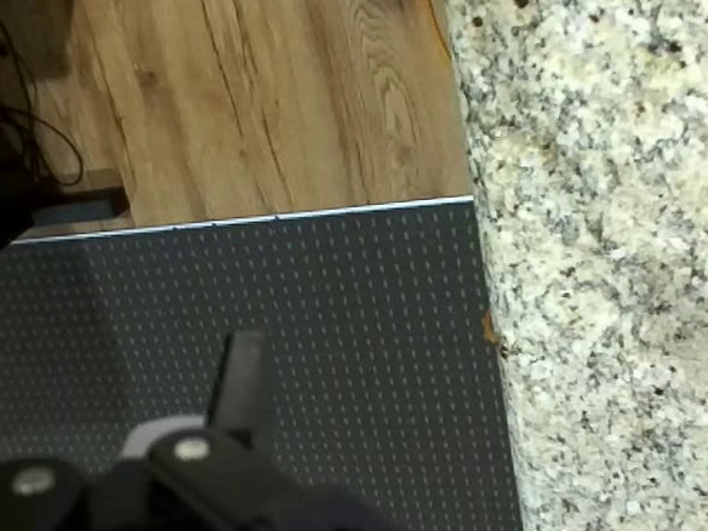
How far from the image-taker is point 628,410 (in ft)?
1.609

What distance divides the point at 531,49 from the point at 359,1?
93.0cm

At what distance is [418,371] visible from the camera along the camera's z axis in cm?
154.7

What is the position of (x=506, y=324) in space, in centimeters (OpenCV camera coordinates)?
(8.3, 3.2, 48.6)

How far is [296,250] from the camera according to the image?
1499 millimetres

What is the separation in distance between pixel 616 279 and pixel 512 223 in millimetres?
61

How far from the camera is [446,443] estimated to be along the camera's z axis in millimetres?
1601

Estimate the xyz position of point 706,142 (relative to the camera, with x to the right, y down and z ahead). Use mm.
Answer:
(163, -57, 414)

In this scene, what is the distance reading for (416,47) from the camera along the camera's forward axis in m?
1.306

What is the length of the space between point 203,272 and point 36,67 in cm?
43.6

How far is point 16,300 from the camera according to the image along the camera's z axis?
5.559 ft

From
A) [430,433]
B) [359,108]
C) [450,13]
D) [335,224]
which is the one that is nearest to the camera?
[450,13]

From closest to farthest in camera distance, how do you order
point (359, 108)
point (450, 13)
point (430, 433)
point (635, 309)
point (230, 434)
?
point (230, 434), point (450, 13), point (635, 309), point (359, 108), point (430, 433)

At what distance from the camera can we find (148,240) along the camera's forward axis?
5.125 feet

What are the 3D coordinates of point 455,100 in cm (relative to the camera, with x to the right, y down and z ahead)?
(15.1, -24.6, 132.8)

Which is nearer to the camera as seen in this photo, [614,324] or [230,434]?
[230,434]

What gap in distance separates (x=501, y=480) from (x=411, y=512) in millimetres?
196

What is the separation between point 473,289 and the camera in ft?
4.746

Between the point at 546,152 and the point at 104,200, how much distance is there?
1.212 metres

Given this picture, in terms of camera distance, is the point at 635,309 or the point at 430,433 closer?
the point at 635,309

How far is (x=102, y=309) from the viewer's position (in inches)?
65.07

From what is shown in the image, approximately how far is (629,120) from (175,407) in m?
1.426

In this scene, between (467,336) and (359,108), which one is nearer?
(359,108)
